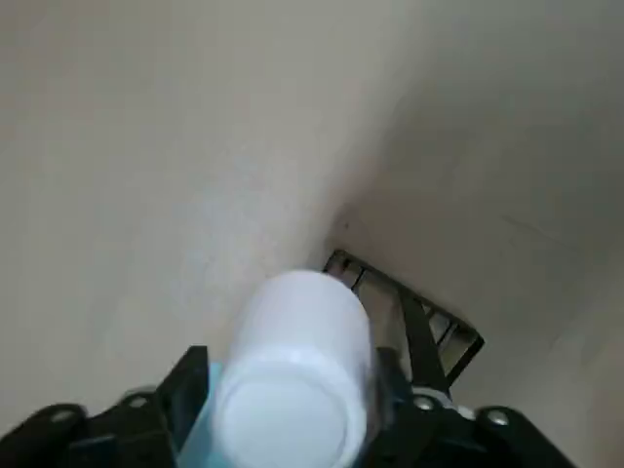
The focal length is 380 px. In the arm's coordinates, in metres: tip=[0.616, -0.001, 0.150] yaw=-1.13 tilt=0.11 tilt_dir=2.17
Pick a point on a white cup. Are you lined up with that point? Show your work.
White cup: at (293, 374)
Going straight down, the gripper lands at: (293, 362)
Gap right in the image: about 0.006 m
Gap up in the image: about 0.012 m, ignoring height (the point only appears below the landing spot because of the viewpoint)
Image right, in the arm's axes = (cos(yaw), sin(yaw)) = (cos(-1.13), sin(-1.13)) = (0.427, -0.904)
Image up, in the arm's axes = (-sin(yaw), cos(yaw)) = (0.904, 0.427)
Move = gap right * image right + gap up * image up = 0.006 * (0.427, -0.904) + 0.012 * (0.904, 0.427) = (0.013, 0.000) m
Goal = tip + move = (0.616, -0.001) + (0.013, 0.000) = (0.629, -0.001) m
Distance to move = sqrt(0.013^2 + 0.000^2) = 0.013 m
Lined up (within 0.02 m)? 0.013 < 0.02, so yes
